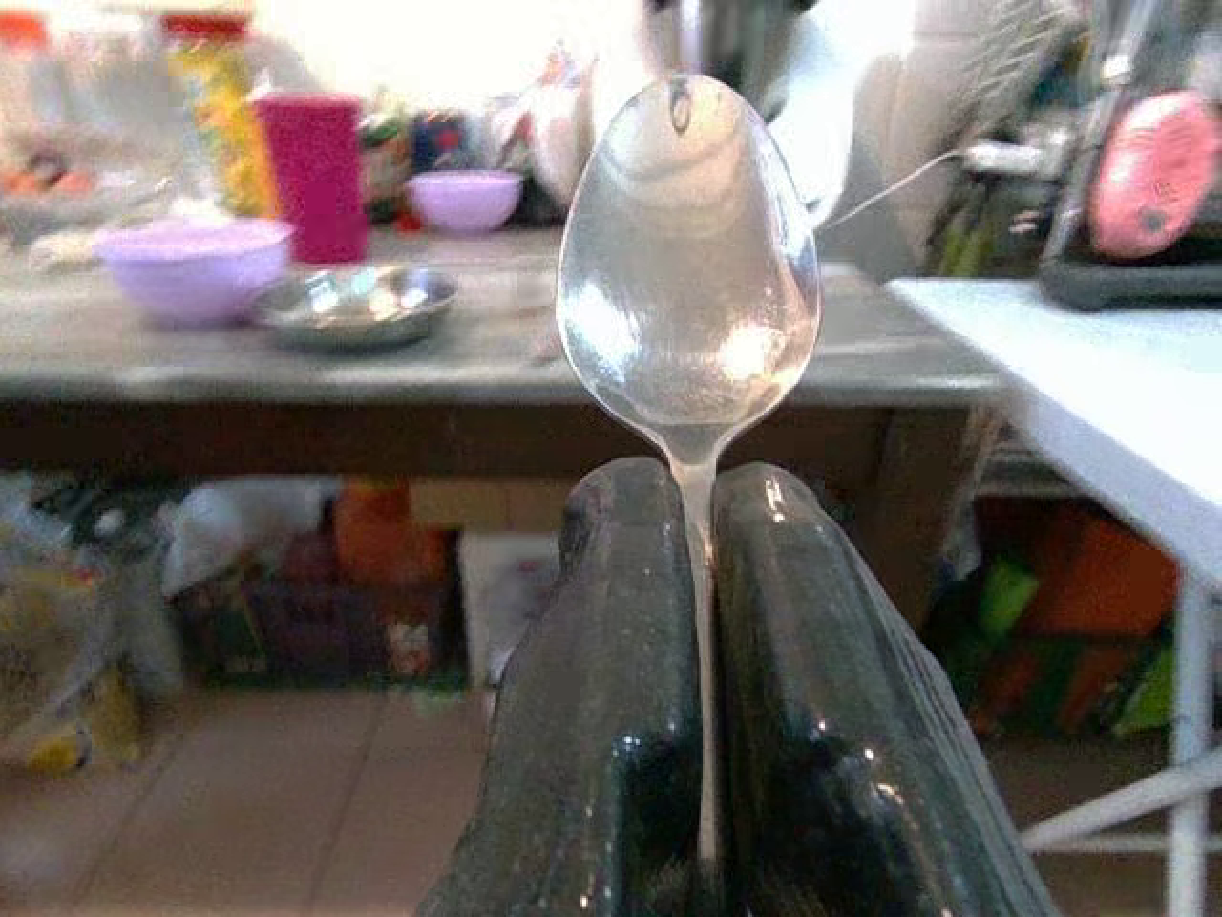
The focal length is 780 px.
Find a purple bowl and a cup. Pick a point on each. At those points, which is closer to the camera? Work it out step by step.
Purple bowl: at (464, 201), depth ≈ 92.7 cm
Cup: at (308, 125), depth ≈ 76.6 cm
Comparison: 76.6 < 92.7
Answer: cup
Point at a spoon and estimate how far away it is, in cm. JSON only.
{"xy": [690, 304], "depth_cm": 12.0}
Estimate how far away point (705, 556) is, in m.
0.091
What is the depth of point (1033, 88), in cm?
92.1
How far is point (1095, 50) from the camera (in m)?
0.815
